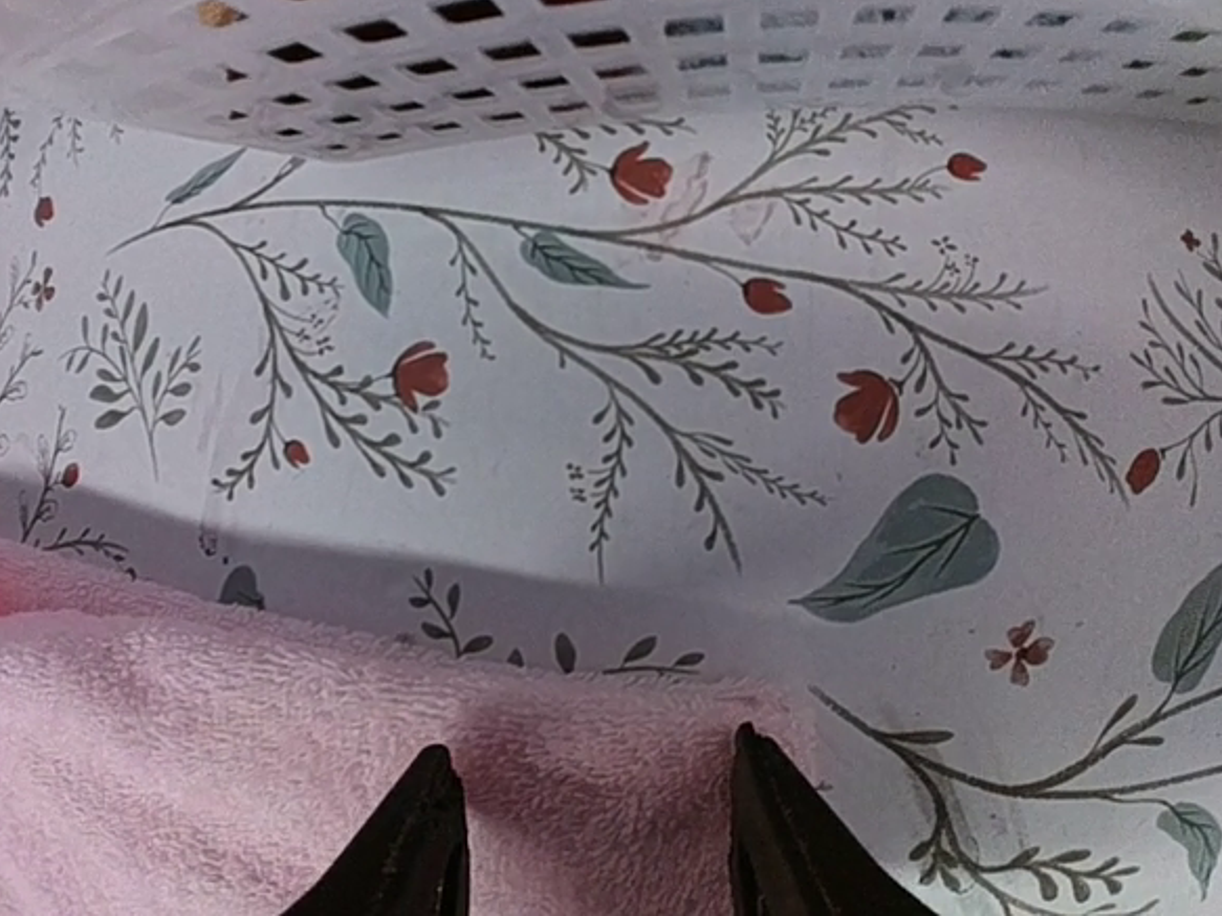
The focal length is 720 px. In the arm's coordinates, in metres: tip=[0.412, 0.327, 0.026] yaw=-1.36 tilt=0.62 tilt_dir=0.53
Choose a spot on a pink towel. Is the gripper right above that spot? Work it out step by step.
Pink towel: at (135, 749)
Going straight down, the gripper lands at: (603, 766)
Gap right in the image ≈ -0.088 m
Gap up in the image ≈ -0.008 m (measured in the arm's xy plane; from this camera angle, the point appears above the landing spot)
Image right, in the arm's axes = (cos(yaw), sin(yaw)) = (cos(-1.36), sin(-1.36)) = (0.209, -0.978)
Image up, in the arm's axes = (-sin(yaw), cos(yaw)) = (0.978, 0.209)
Move = gap right × image right + gap up × image up = -0.088 × (0.209, -0.978) + (-0.008) × (0.978, 0.209) = (-0.026, 0.084) m
Goal = tip + move = (0.412, 0.327) + (-0.026, 0.084) = (0.386, 0.411) m
Distance to move = √((-0.026)² + 0.084²) = 0.088 m
Lined up (within 0.02 m)? 0.088 ≥ 0.02, so no
